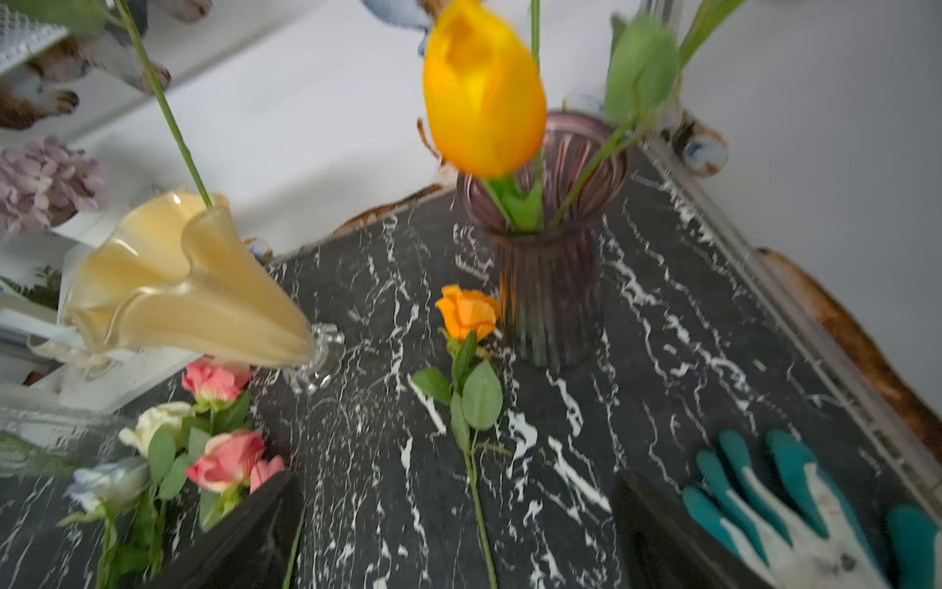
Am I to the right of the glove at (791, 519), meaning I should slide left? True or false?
False
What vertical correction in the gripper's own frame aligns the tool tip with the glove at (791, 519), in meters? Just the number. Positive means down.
0.142
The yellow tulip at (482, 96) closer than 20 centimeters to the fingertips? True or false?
True
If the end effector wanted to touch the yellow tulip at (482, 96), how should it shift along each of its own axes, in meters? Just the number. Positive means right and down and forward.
[0.005, -0.092, 0.019]
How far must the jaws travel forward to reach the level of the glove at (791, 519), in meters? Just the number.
0.080
